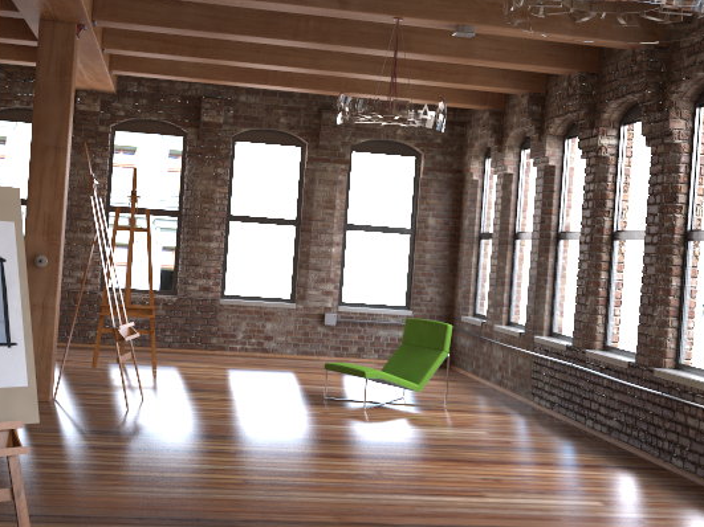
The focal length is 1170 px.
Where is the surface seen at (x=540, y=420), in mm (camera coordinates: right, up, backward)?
(1694, -1413, -10513)

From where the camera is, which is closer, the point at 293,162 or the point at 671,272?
the point at 671,272

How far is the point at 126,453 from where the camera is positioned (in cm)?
760

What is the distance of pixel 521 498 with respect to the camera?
6983 millimetres

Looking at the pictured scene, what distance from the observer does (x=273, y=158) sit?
14.9 metres

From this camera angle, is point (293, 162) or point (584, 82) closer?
point (584, 82)

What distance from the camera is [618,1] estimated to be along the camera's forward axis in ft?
14.7

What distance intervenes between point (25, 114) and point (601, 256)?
7.60 meters

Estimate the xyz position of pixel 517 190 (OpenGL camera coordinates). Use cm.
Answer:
(186, 82, -1310)

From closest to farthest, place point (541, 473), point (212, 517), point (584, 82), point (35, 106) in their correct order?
point (212, 517) → point (541, 473) → point (35, 106) → point (584, 82)

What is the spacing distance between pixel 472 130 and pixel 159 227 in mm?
4063

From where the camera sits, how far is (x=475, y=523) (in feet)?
20.5

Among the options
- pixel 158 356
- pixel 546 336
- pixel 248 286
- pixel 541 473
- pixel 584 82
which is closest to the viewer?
pixel 541 473

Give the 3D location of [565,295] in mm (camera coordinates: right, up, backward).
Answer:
(2074, -316, -11339)

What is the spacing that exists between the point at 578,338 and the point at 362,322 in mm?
4867

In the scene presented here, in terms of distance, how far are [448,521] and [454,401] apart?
17.1ft

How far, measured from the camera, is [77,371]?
11851 millimetres

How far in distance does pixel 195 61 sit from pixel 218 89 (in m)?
3.09

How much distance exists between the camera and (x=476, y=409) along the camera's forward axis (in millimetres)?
10955

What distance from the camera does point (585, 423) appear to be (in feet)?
33.1

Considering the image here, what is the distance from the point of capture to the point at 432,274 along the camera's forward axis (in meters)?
15.0

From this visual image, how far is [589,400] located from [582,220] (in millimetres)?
1636

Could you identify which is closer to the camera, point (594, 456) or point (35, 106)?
point (594, 456)
